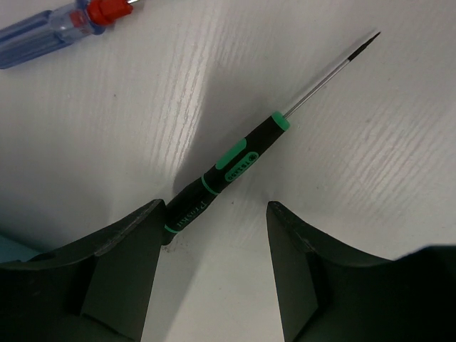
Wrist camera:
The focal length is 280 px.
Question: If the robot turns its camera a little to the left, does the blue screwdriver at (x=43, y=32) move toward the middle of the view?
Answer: yes

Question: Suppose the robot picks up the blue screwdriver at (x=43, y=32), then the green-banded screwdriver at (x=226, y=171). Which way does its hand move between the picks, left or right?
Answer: right

